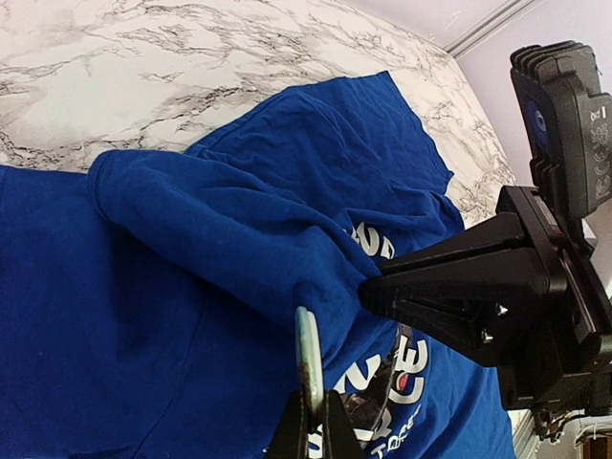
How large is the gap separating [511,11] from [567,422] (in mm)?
865

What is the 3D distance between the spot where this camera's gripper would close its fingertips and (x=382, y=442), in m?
0.152

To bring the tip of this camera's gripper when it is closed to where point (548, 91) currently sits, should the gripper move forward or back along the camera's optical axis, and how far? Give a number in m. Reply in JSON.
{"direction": "back", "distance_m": 0.028}

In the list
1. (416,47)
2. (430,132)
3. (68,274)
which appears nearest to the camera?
(68,274)

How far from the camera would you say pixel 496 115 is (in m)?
0.633

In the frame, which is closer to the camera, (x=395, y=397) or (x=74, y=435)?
(x=74, y=435)

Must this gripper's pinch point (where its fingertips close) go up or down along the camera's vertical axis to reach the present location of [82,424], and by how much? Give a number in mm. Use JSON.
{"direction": "down", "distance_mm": 33}

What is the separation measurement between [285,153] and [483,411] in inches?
13.77

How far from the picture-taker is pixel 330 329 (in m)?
0.116

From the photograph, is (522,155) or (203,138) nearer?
(203,138)

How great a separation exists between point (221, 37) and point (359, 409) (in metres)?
0.341

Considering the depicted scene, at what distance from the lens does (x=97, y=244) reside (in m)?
0.130

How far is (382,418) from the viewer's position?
20.6 centimetres

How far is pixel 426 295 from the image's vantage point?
12.8 cm

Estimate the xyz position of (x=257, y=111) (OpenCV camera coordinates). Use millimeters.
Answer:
(-45, -104, 253)

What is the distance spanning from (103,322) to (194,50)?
23.7 cm

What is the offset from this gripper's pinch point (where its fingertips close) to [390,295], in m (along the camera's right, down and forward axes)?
(0.034, -0.027, 0.045)

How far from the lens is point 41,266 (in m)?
0.113

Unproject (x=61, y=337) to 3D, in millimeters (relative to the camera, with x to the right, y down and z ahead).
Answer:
(-113, 46, 111)

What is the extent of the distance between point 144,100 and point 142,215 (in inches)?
5.28

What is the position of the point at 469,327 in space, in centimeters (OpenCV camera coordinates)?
(7.6, 4.4, 13.9)

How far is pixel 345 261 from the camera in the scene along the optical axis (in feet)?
0.459

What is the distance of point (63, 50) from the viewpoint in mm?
173

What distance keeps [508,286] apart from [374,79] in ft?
1.135

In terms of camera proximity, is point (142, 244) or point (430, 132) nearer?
point (142, 244)

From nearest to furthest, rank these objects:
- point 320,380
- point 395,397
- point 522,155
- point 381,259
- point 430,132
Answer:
point 320,380 → point 395,397 → point 381,259 → point 430,132 → point 522,155

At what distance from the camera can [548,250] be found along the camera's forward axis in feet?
0.350
